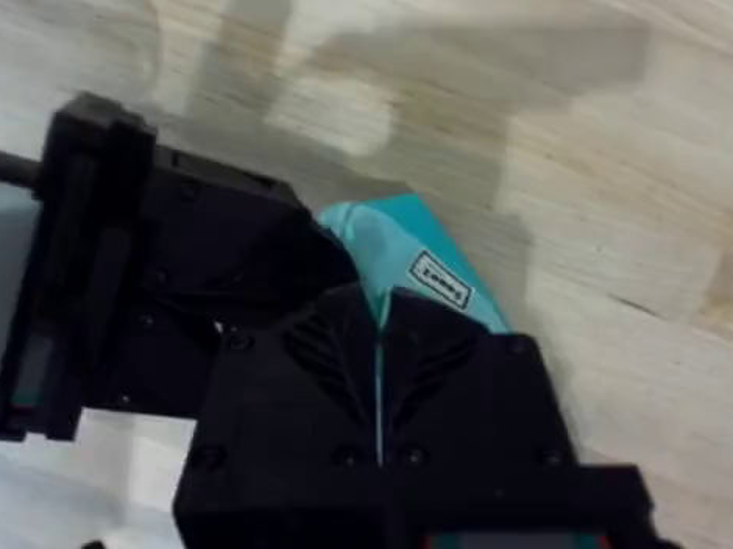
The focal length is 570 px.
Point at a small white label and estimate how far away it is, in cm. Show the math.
Position in the image: (428, 270)
Edges: (415, 260), (467, 302)
Span in the image = sqrt((467 - 415)^2 + (302 - 260)^2) = 67 px
Actual span: about 3.0 cm
Depth = focal length * actual span / span in the image = 570 * 3.0 / 67 = 25.5 cm
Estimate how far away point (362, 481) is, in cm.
10.4
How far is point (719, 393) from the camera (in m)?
0.327
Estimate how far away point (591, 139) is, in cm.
29.8
